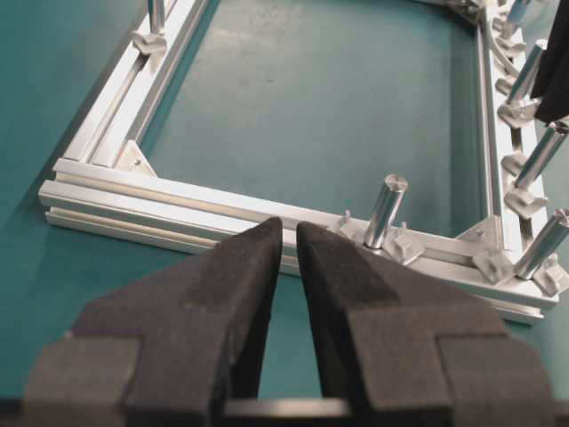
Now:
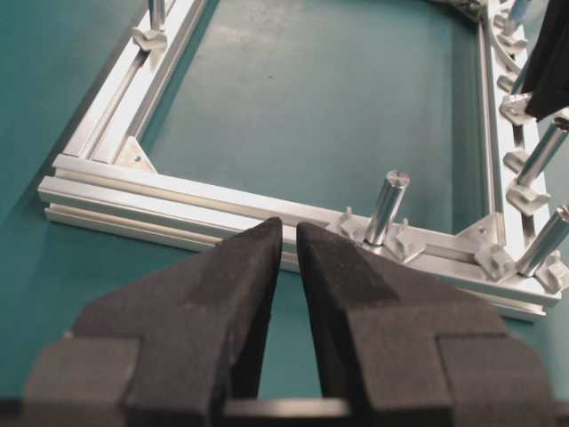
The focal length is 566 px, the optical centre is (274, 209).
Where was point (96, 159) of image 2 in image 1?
[96, 163]
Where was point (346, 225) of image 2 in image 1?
[345, 228]
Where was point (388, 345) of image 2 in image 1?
on the gripper
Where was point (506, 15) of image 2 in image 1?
[504, 18]
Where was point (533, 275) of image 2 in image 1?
[531, 278]
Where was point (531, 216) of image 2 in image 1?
[529, 219]
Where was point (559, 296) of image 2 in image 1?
[557, 299]
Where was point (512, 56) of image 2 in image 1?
[510, 59]
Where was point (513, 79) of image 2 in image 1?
[511, 82]
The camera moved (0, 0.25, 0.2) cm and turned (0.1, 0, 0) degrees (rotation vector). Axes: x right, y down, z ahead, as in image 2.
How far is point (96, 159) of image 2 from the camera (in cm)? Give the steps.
In image 1: (96, 163)
Lens distortion: small
Without the rotation = (96, 163) rotated by (-0.1, 0, 0) degrees = (96, 164)
Shift in y = 164 - 159 = 5 px, too small to triangulate
Depth ≈ 35.0 cm
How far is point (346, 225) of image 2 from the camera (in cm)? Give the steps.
In image 1: (345, 228)
Lens distortion: small
Without the rotation = (345, 228) rotated by (-0.1, 0, 0) degrees = (345, 229)
Shift in y = 229 - 225 = 4 px, too small to triangulate
Depth ≈ 33.3 cm
